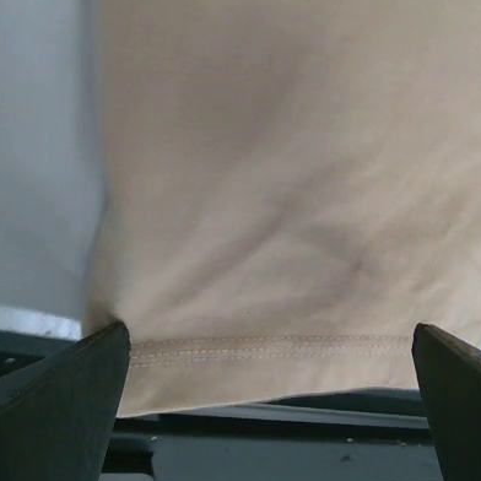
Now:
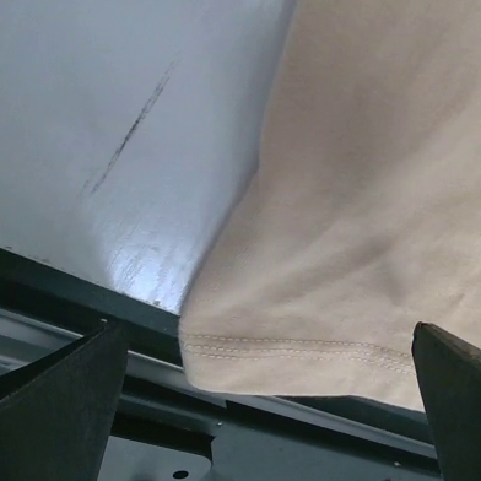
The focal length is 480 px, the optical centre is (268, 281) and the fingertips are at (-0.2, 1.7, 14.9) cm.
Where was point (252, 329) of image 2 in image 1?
[156, 334]
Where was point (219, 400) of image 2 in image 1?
[149, 416]
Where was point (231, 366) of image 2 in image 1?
[143, 376]
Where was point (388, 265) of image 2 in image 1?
[276, 250]
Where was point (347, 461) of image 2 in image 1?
[298, 448]
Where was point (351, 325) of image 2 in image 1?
[259, 317]
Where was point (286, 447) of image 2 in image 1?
[231, 447]
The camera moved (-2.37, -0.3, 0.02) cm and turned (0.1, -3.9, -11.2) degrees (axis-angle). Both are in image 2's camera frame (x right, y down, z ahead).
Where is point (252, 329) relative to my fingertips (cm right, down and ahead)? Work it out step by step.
Same point in image 1: (156, 334)
Lens distortion: small
Corrected for the turn = (156, 334) rotated by (-0.1, 3.9, 11.2) degrees = (182, 315)
Shift in x = 182 - 252 = -70 px
Pixels from centre = 182 - 268 = -86 px
Depth = (focal length * move right - pixels from centre * move ahead) / shift = (480 * (-2.37) - (-86) * 0.02) / (-70) = (-1137.6 - (-1.72)) / (-70) = -1135.88 / (-70) = 16.2 cm
Right of the camera = (x - centre x) * depth / focal length = (252 - 268) * 16.2 / 480 = -0.5 cm
Down from the camera = (y - centre y) * depth / focal length = (329 - 281) * 16.2 / 480 = 1.6 cm
From the fingertips = (right, down, depth) - fingertips = (-0.5, 1.6, 16.2) - (-0.2, 1.7, 14.9) = (-0.3, -0.1, 1.3) cm
Between the fingers? maybe
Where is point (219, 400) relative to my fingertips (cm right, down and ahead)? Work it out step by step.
Same point in image 1: (149, 416)
Lens distortion: small
Corrected for the turn = (149, 416) rotated by (-0.1, 3.9, 11.2) degrees = (159, 393)
Shift in x = 159 - 219 = -60 px
Pixels from centre = 159 - 268 = -109 px
Depth = (focal length * move right - pixels from centre * move ahead) / shift = (480 * (-2.37) - (-109) * 0.02) / (-60) = (-1137.6 - (-2.18)) / (-60) = -1135.42 / (-60) = 18.9 cm
Right of the camera = (x - centre x) * depth / focal length = (219 - 268) * 18.9 / 480 = -1.9 cm
Down from the camera = (y - centre y) * depth / focal length = (400 - 281) * 18.9 / 480 = 4.7 cm
From the fingertips = (right, down, depth) - fingertips = (-1.9, 4.7, 18.9) - (-0.2, 1.7, 14.9) = (-1.7, 3.0, 4.0) cm
Between the fingers? no
